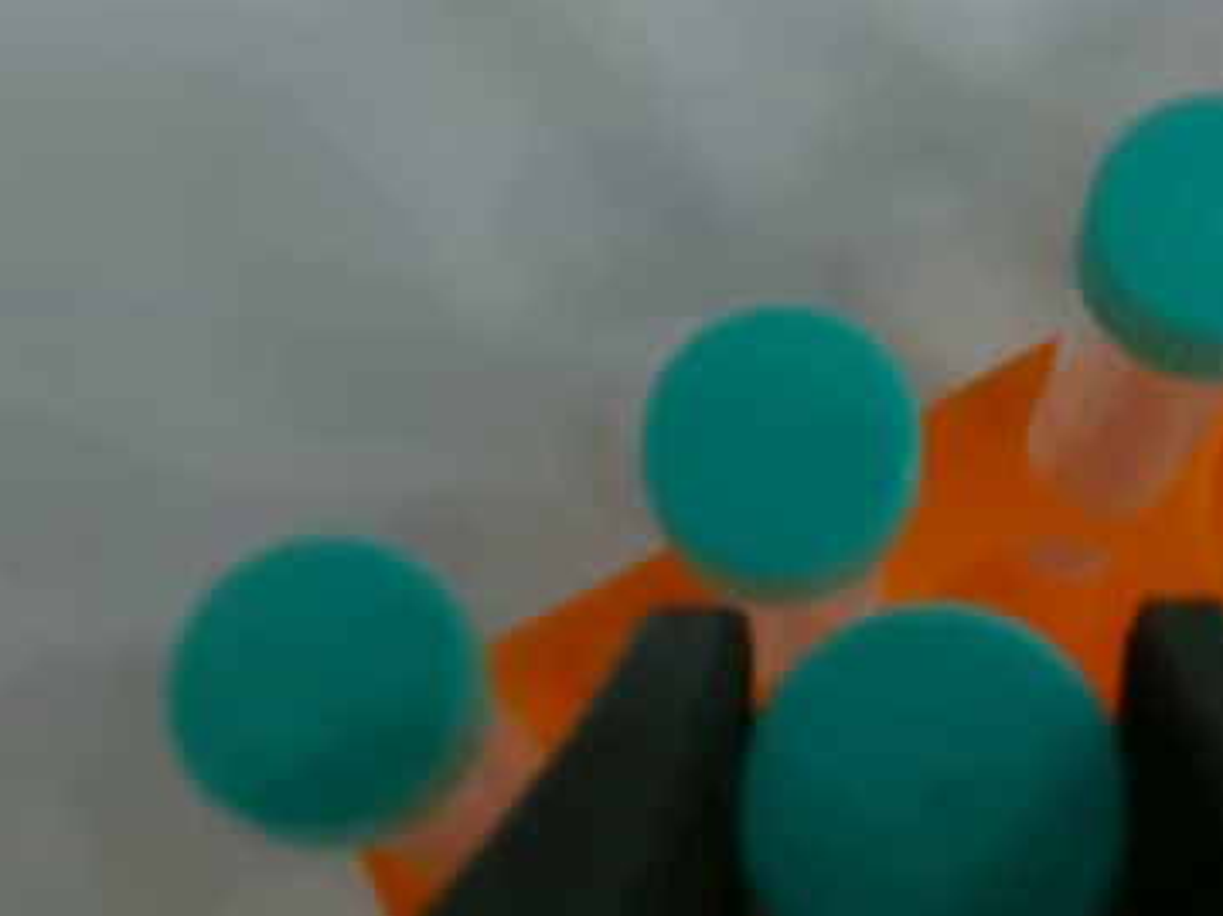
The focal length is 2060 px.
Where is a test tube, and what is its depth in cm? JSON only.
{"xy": [935, 818], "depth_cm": 10.8}
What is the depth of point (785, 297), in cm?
26.0
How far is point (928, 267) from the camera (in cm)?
26.2
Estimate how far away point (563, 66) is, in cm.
27.1
